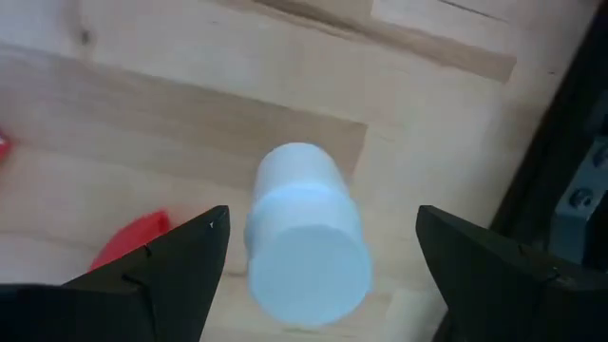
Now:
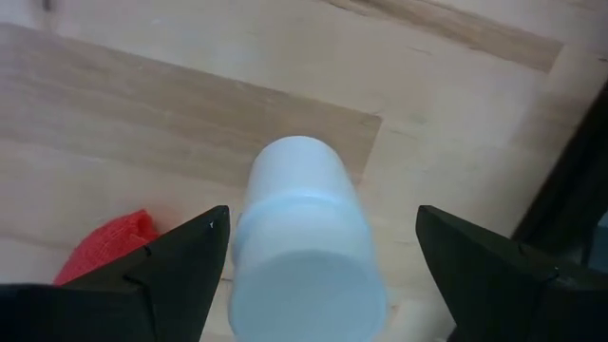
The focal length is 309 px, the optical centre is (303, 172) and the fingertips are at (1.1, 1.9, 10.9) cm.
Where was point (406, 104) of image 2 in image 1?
[387, 113]
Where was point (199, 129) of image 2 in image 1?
[211, 139]
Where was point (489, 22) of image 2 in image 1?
[456, 43]
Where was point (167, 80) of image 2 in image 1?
[185, 98]
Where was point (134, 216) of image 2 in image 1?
[153, 217]
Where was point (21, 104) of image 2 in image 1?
[59, 121]
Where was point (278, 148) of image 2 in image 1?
[280, 154]
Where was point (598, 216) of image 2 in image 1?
[555, 204]
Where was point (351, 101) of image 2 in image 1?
[340, 111]
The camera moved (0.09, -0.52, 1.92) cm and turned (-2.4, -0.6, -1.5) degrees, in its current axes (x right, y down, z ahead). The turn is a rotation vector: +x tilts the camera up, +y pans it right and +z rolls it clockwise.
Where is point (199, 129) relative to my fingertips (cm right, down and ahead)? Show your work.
In image 1: (211, 139)
Lens distortion: small
Corrected for the turn = (211, 139) rotated by (2.4, 0.6, 1.5) degrees = (215, 124)
Shift in x = 215 - 199 = 16 px
Pixels from centre = 215 - 303 = -88 px
Depth = (focal length × move right - pixels from centre × move ahead) / shift = (309 × 0.09 - (-88) × 1.92) / 16 = (27.81 - (-168.96)) / 16 = 196.77 / 16 = 12.3 cm
Right of the camera = (x - centre x) × depth / focal length = (199 - 303) × 12.3 / 309 = -4.1 cm
Down from the camera = (y - centre y) × depth / focal length = (129 - 172) × 12.3 / 309 = -1.7 cm
From the fingertips = (right, down, depth) - fingertips = (-4.1, -1.7, 12.3) - (1.1, 1.9, 10.9) = (-5.2, -3.6, 1.4) cm
Would closing now pinch that exact spot? no
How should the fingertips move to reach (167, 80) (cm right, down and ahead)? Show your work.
In image 1: (185, 98)
Lens distortion: small
Corrected for the turn = (185, 98) rotated by (2.4, 0.6, 1.5) degrees = (190, 81)
Shift in x = 190 - 167 = 23 px
Pixels from centre = 190 - 303 = -113 px
Depth = (focal length × move right - pixels from centre × move ahead) / shift = (309 × 0.09 - (-113) × 1.92) / 23 = (27.81 - (-216.96)) / 23 = 244.77 / 23 = 10.6 cm
Right of the camera = (x - centre x) × depth / focal length = (167 - 303) × 10.6 / 309 = -4.7 cm
Down from the camera = (y - centre y) × depth / focal length = (80 - 172) × 10.6 / 309 = -3.2 cm
From the fingertips = (right, down, depth) - fingertips = (-4.7, -3.2, 10.6) - (1.1, 1.9, 10.9) = (-5.8, -5.1, -0.3) cm
Would closing now pinch that exact spot? no
